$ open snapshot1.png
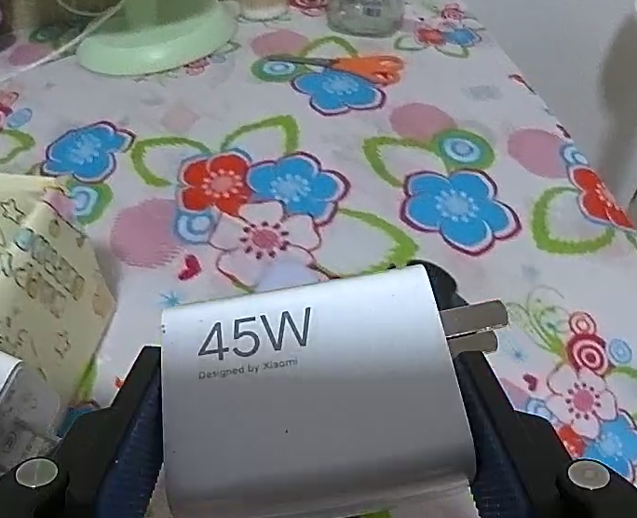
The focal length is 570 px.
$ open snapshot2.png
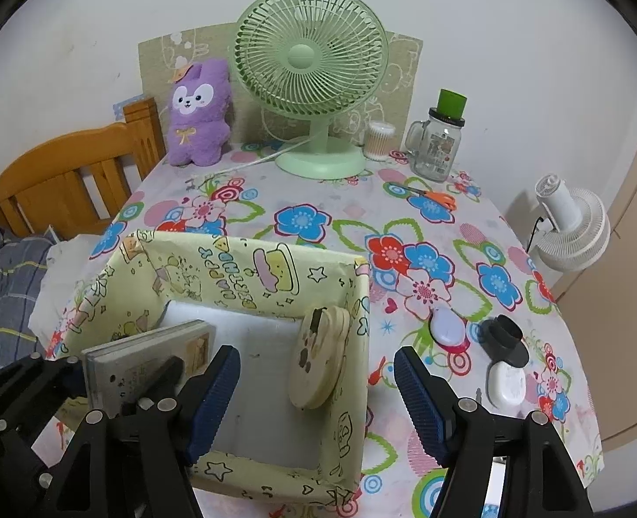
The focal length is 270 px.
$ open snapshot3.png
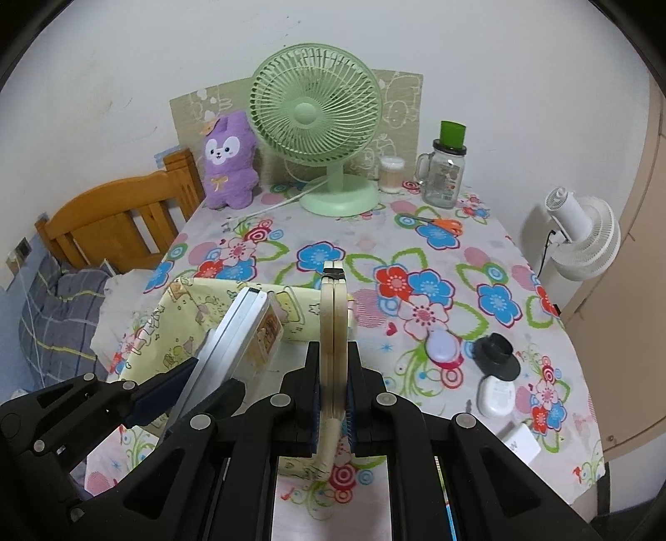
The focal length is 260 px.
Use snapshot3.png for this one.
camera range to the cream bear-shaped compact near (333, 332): 3 inches.
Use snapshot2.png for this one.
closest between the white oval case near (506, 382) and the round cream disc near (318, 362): The round cream disc.
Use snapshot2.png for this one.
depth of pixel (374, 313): 11 inches.
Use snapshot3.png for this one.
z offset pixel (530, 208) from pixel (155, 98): 9 inches.
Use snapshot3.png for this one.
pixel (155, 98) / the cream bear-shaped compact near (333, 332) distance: 28 inches.
